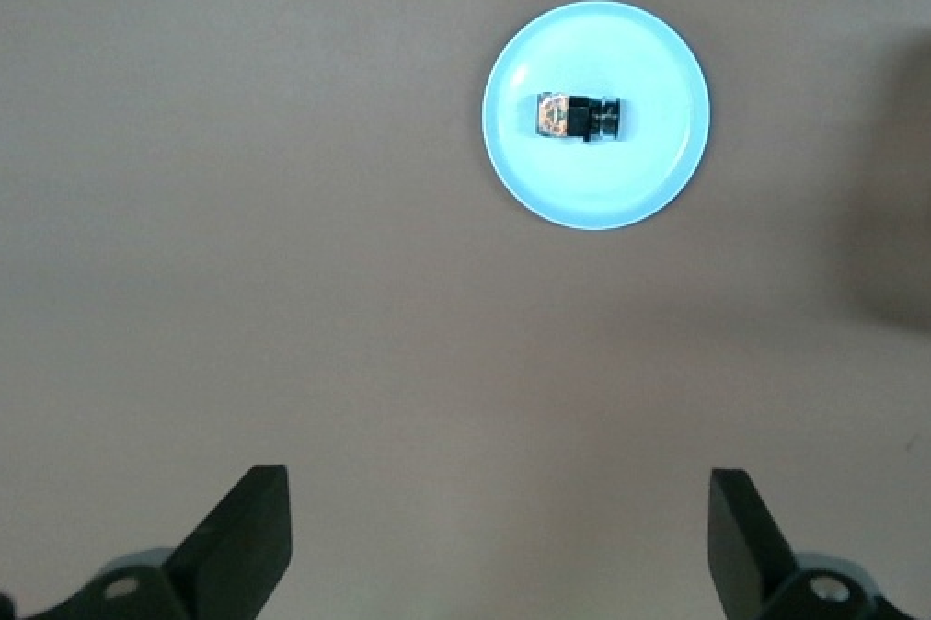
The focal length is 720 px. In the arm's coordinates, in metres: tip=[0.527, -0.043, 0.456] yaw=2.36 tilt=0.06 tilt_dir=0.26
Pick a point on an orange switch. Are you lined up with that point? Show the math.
Orange switch: pixel (576, 118)
Where the gripper would land: (550, 233)
Offset right in the image ~ 0.024 m
Offset up in the image ~ 0.097 m
Image right, in the arm's axes = (cos(yaw), sin(yaw)) = (cos(2.36), sin(2.36)) = (-0.710, 0.704)
Image up, in the arm's axes = (-sin(yaw), cos(yaw)) = (-0.704, -0.710)
Move = offset right * image right + offset up * image up = 0.024 * (-0.710, 0.704) + 0.097 * (-0.704, -0.710) = (-0.085, -0.052) m
New position = tip + move = (0.527, -0.043) + (-0.085, -0.052) = (0.442, -0.095) m
Length of the move = sqrt((-0.085)**2 + (-0.052)**2) = 0.100 m
Lined up (within 0.02 m)? 0.100 >= 0.02, so no
